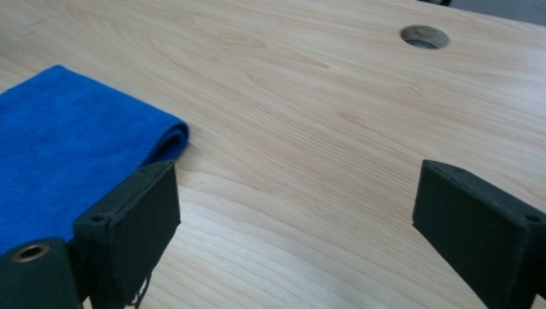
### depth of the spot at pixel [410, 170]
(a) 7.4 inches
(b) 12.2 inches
a

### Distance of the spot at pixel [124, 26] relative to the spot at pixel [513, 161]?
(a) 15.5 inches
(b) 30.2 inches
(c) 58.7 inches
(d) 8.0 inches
a

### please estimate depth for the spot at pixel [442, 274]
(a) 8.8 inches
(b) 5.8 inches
b

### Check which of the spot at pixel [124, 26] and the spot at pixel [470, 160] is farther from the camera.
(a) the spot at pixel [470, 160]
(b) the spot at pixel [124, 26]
b

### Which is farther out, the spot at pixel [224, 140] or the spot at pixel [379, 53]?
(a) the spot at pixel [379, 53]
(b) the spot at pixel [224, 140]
a

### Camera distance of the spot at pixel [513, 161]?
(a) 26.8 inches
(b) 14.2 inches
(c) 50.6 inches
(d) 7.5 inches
d

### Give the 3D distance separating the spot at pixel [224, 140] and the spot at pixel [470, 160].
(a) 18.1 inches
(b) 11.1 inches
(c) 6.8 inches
c

